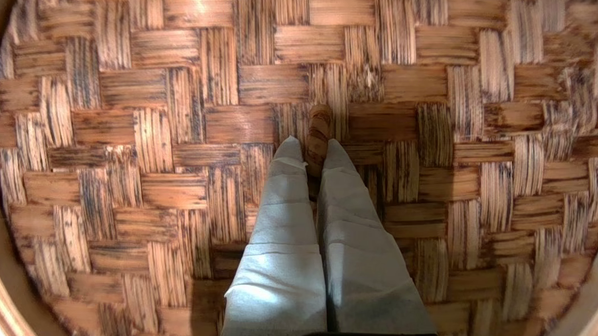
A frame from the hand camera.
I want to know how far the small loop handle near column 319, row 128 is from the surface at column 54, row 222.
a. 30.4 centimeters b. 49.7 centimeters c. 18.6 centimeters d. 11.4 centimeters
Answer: d.
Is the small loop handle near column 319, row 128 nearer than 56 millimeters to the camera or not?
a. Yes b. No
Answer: b.
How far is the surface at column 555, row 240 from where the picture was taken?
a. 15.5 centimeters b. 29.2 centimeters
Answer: a.
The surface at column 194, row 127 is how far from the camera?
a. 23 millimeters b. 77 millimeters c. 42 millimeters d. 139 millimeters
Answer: d.
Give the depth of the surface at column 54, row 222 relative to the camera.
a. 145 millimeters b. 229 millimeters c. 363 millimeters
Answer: a.
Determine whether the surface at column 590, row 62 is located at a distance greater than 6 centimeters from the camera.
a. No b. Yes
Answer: b.
